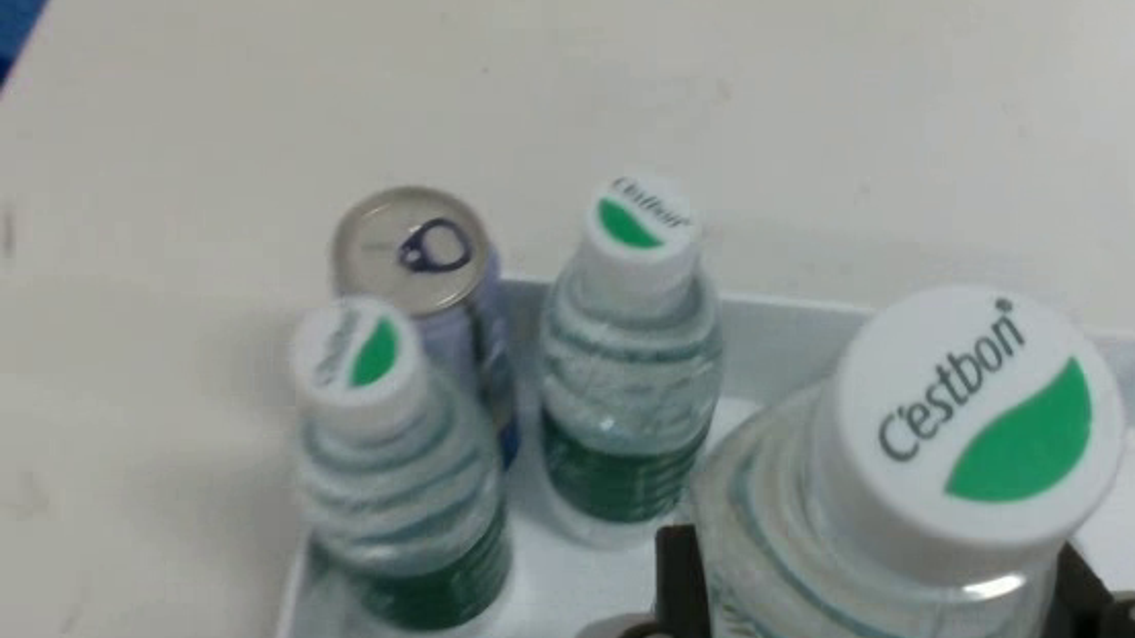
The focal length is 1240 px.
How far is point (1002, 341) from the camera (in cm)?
14.8
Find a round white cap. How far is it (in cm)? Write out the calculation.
Pixel: (969, 417)
Opposite edges: (907, 573), (1029, 300)
Size in pixels = sqrt((1029 - 907)^2 + (573 - 300)^2) = 299 px
Actual size ≈ 3.6 cm
Depth = focal length * actual size / size in pixels = 1240 * 3.6 / 299 = 14.9 cm
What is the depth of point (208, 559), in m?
0.470
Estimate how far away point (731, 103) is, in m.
0.592
